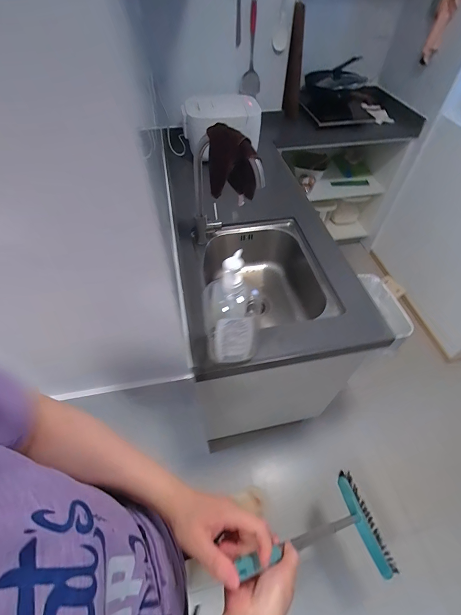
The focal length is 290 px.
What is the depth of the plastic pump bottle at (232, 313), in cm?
62.9
